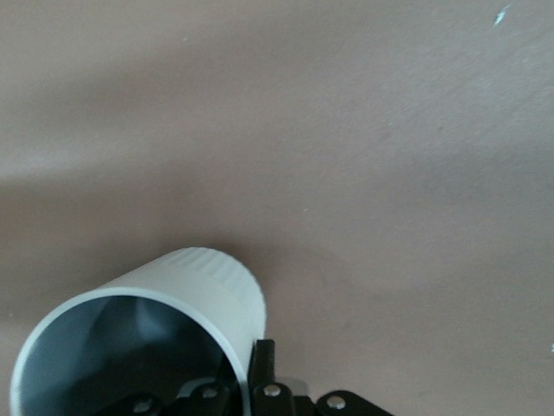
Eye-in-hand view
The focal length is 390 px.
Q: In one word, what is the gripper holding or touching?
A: Cup
Q: The point at (127, 23) closer than 20 in to the lens? Answer yes or no.
A: yes
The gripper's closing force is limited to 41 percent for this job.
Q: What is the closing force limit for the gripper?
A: 41 percent
Q: camera to the cup at pixel (188, 308) distance pls
Use inches. No need to be exact.
A: 5 in
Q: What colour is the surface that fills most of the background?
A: The surface is a brownish tan colour.
Q: How much distance separates the camera from the point at (49, 135)? Use inches. No need to be exact.
A: 9 in
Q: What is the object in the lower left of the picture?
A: A cup or tube-like container
Q: How far away does the point at (512, 314) sit from the point where this was shot? Use inches. No need to be exact.
A: 8 in
